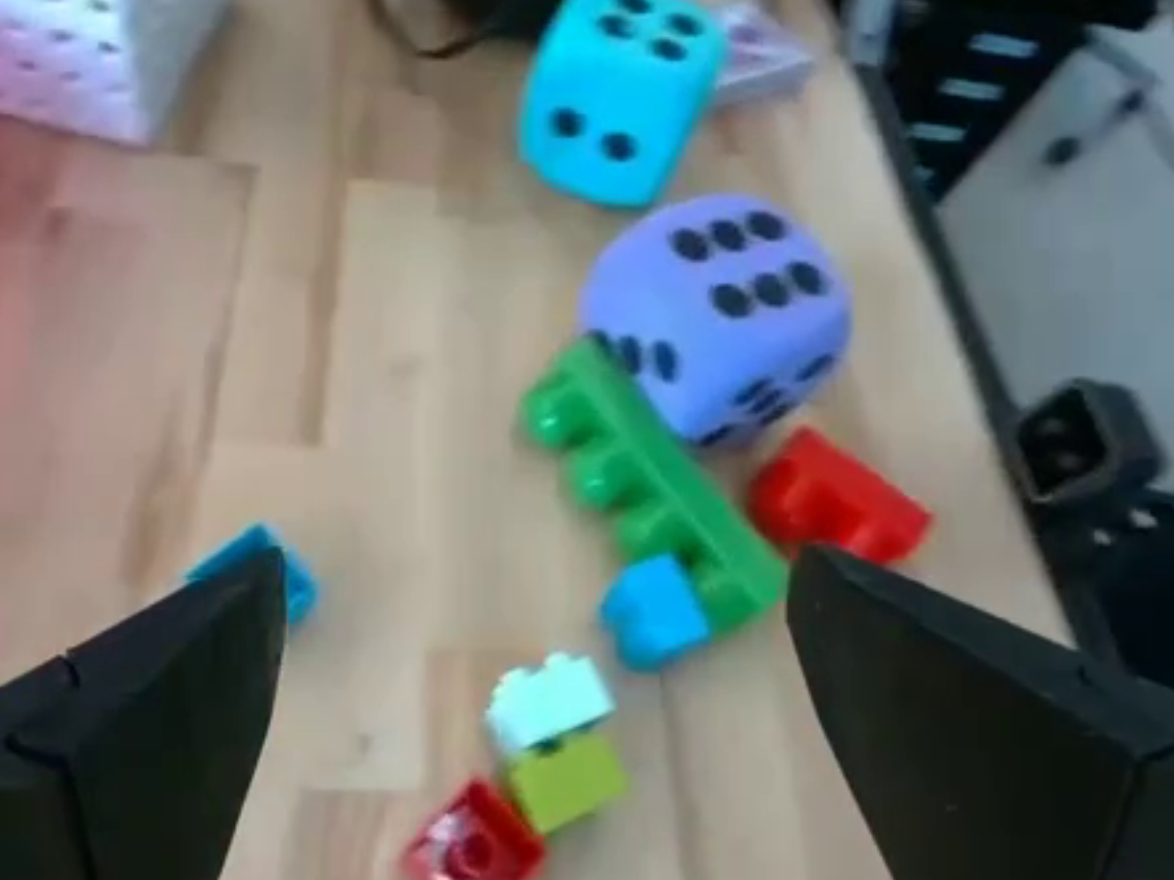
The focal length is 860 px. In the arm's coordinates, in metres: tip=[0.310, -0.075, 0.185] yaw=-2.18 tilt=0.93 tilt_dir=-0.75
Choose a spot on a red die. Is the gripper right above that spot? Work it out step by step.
Red die: pixel (820, 499)
Going straight down, the gripper lands at: (387, 817)
Offset right in the image: about 0.164 m
Offset up in the image: about 0.116 m
Image right, in the arm's axes = (cos(yaw), sin(yaw)) = (cos(-2.18), sin(-2.18)) = (-0.572, -0.820)
Image up, in the arm's axes = (-sin(yaw), cos(yaw)) = (0.820, -0.572)
Move = offset right * image right + offset up * image up = 0.164 * (-0.572, -0.820) + 0.116 * (0.820, -0.572) = (0.001, -0.201) m
New position = tip + move = (0.310, -0.075) + (0.001, -0.201) = (0.311, -0.276) m
Distance to move = sqrt(0.001^2 + (-0.201)^2) = 0.201 m
Lined up (within 0.02 m)? 0.201 >= 0.02, so no
